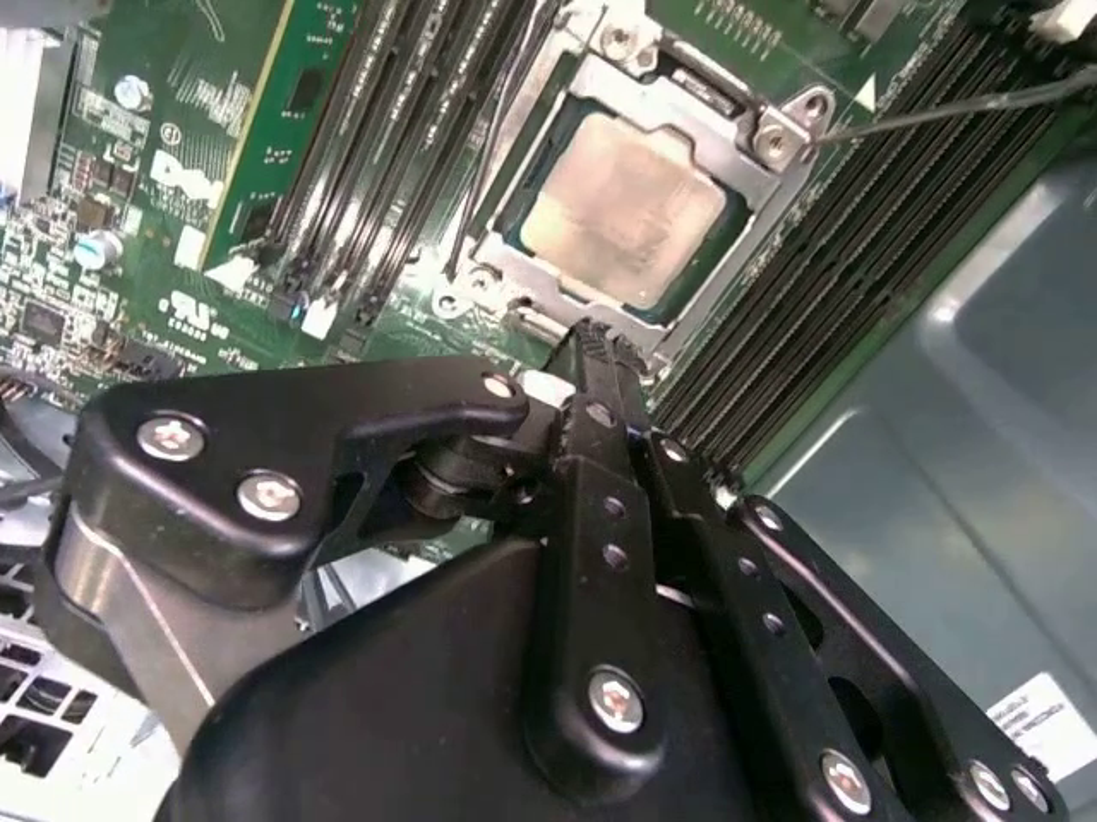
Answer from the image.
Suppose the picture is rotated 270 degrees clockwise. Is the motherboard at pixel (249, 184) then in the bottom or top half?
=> bottom
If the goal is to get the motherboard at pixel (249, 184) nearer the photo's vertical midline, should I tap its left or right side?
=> left
